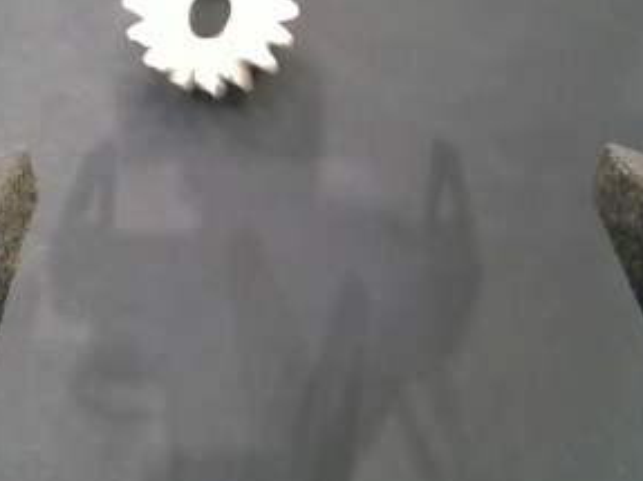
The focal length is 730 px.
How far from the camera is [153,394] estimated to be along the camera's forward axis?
0.235 meters

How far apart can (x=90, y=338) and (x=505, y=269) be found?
0.440 feet

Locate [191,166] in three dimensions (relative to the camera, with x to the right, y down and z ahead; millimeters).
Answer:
(-40, -23, 221)

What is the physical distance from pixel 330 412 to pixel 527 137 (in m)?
0.108

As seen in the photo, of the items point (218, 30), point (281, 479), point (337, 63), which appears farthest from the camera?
point (281, 479)

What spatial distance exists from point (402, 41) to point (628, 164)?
0.109 meters

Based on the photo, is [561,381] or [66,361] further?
[561,381]

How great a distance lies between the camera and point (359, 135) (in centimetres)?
22.5

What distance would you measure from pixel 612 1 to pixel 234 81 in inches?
4.67

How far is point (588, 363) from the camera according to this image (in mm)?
250

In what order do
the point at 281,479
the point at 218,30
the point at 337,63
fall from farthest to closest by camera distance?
the point at 281,479
the point at 337,63
the point at 218,30

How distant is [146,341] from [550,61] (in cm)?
15.3

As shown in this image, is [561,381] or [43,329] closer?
[43,329]

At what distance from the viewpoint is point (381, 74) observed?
0.726 feet

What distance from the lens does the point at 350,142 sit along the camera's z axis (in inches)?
8.85

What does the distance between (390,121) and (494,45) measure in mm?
38

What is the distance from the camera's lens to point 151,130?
0.711 ft

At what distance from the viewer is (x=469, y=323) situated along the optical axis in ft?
0.795

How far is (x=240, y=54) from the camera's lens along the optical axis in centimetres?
19.1

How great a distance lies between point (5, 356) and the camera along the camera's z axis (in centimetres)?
22.6

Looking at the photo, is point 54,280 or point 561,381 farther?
point 561,381

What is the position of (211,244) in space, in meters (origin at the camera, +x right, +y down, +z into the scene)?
(-0.035, 0.001, 0.227)

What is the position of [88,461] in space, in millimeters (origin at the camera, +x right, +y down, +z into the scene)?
(-77, 73, 237)
